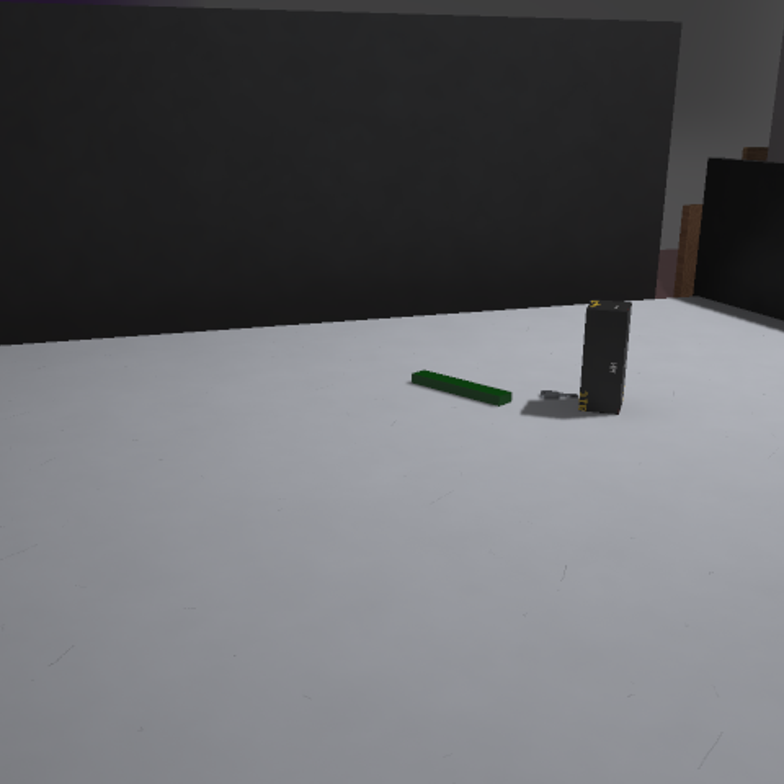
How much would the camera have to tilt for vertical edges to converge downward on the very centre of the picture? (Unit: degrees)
73°.
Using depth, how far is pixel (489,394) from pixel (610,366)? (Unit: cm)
12.5 cm.
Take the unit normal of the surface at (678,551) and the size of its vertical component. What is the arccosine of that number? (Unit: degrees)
0°.
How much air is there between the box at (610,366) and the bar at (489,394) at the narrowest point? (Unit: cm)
7.0 cm.
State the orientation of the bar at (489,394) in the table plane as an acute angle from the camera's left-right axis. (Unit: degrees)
43°.
